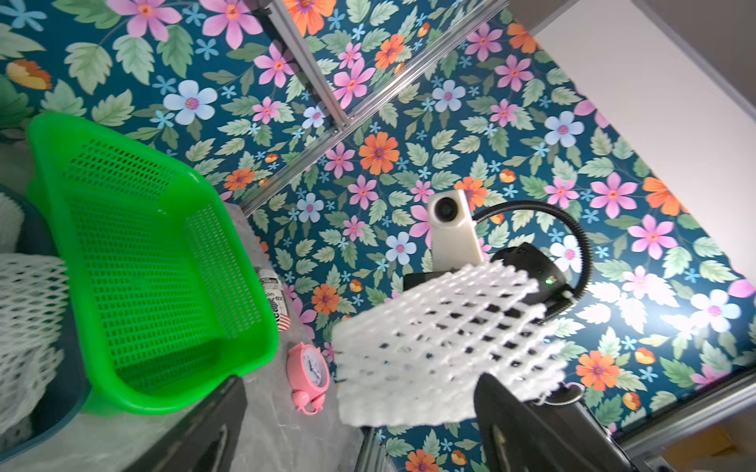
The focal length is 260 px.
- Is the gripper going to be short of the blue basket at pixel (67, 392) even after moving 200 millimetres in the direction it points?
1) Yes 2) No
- 2)
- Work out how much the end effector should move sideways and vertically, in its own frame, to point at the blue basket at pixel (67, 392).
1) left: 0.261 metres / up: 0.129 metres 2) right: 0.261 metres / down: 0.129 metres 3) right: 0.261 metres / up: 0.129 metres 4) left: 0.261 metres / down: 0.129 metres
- 4)
